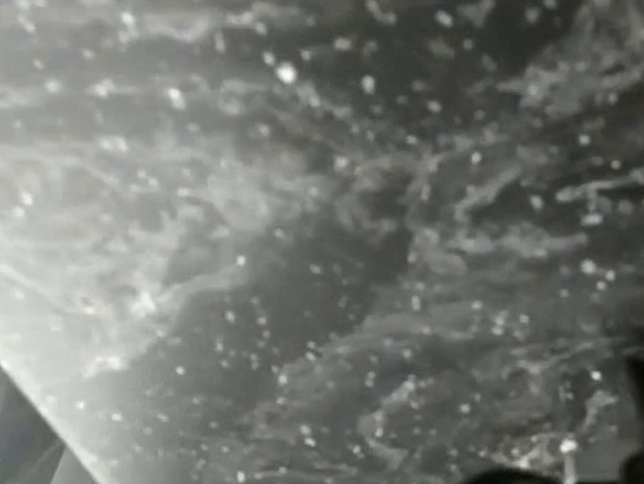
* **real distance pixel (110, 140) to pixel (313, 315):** 1.7 in
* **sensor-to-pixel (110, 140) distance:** 6.6 in
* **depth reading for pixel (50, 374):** 7.9 in
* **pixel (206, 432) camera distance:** 7.8 in
